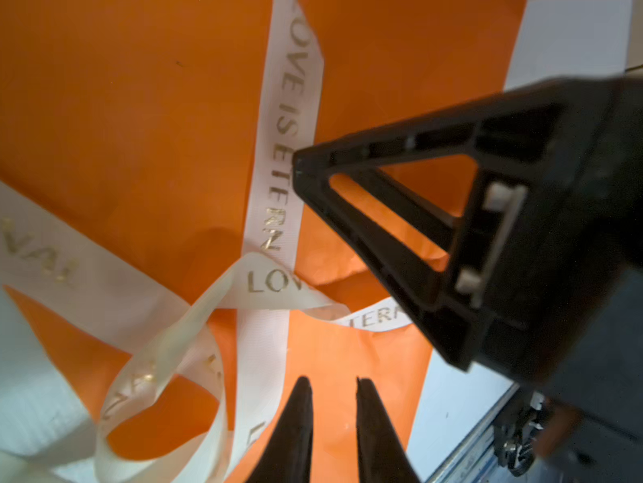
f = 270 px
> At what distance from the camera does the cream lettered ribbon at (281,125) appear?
around 126 millimetres
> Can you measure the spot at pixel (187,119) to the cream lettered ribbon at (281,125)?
around 39 millimetres
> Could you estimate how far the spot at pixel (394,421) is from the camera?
around 209 millimetres
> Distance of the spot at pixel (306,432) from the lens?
around 72 millimetres
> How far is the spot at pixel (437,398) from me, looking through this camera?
around 239 millimetres
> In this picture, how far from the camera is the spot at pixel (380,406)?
around 77 millimetres
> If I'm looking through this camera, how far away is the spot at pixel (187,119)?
around 109 millimetres
